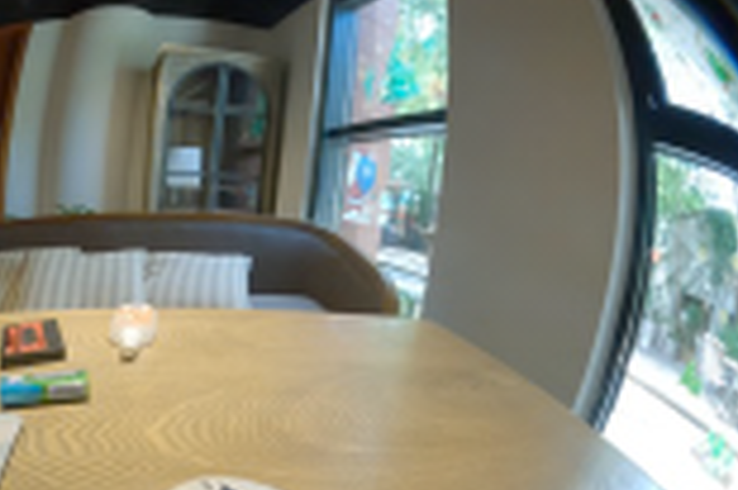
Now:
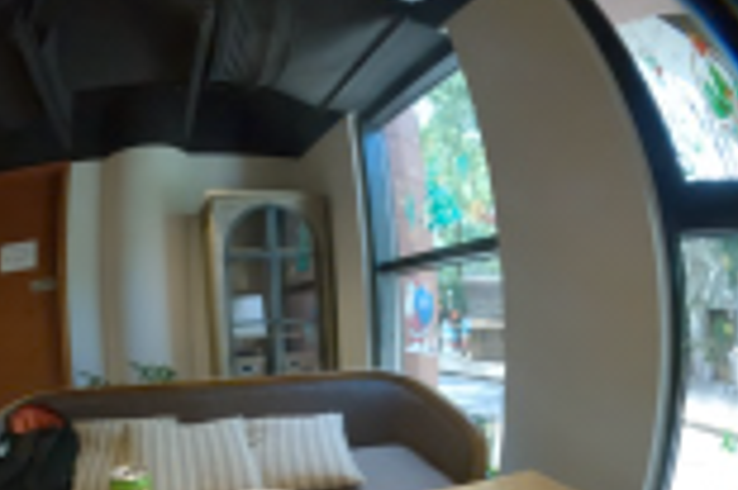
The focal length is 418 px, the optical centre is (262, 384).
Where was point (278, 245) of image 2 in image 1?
[227, 102]
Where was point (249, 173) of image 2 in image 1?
[212, 36]
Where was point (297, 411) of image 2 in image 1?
[203, 249]
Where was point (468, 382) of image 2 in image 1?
[401, 254]
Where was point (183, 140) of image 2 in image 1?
[148, 2]
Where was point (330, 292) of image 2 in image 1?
[275, 153]
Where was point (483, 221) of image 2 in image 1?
[438, 96]
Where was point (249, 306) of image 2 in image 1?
[187, 158]
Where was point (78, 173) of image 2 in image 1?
[39, 32]
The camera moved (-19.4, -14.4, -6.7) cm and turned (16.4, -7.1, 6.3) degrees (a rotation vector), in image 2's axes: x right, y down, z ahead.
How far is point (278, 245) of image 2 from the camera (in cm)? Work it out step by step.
In image 1: (227, 102)
Lens distortion: too large to triangulate
Depth by eye ≈ 275.6 cm
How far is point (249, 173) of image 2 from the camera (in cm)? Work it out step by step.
In image 1: (212, 36)
Lens distortion: too large to triangulate
Depth by eye ≈ 312.7 cm
